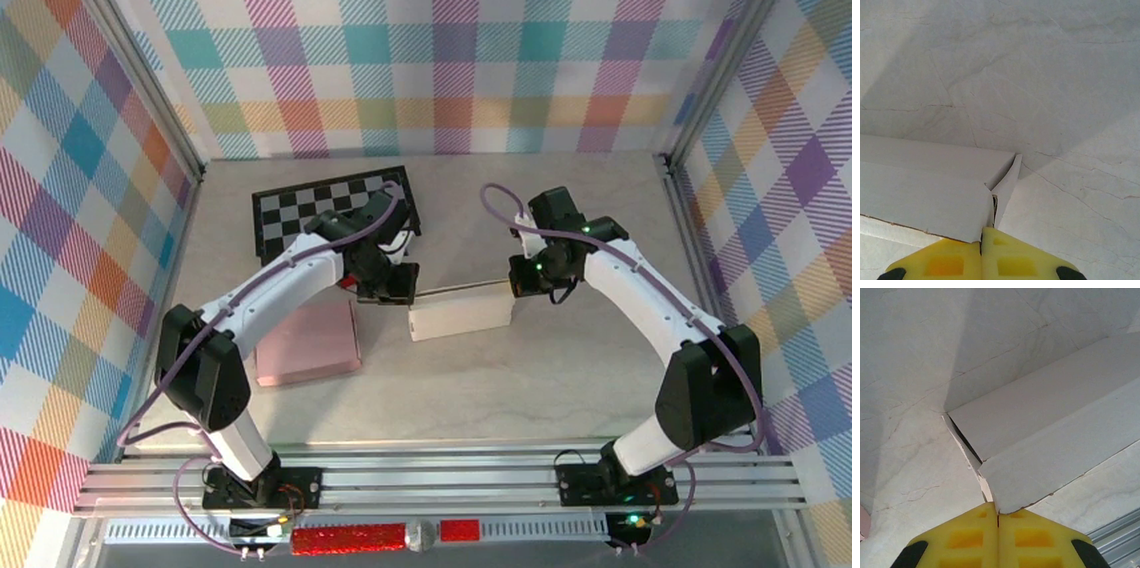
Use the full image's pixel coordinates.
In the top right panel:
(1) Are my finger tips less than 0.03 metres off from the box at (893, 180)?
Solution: no
